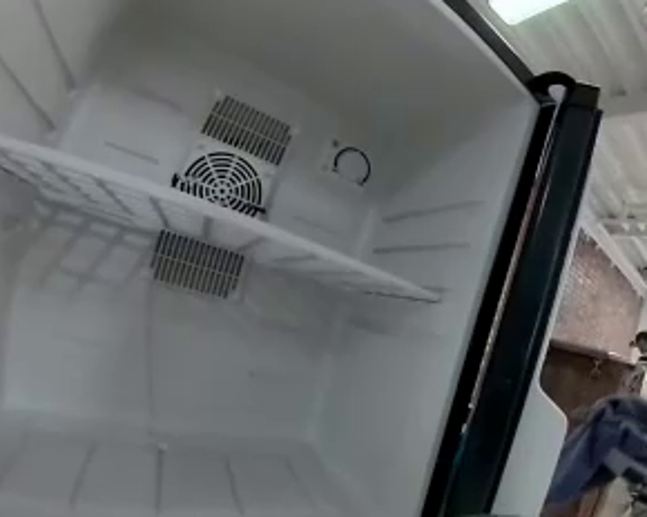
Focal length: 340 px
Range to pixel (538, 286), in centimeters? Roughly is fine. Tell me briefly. Pixel (538, 286) appears at a camera distance of 22 cm.
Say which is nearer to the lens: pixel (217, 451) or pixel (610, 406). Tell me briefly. From the camera's viewpoint, the closer of pixel (217, 451) and pixel (610, 406) is pixel (610, 406).
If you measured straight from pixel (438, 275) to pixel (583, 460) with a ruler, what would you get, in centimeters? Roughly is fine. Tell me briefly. distance from pixel (438, 275) to pixel (583, 460) is roughly 24 cm
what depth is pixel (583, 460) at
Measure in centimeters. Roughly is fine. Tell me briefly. Looking through the camera, pixel (583, 460) is about 22 cm away.
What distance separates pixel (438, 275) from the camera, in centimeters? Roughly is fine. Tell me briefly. Along the camera's viewing axis, pixel (438, 275) is 29 cm out.
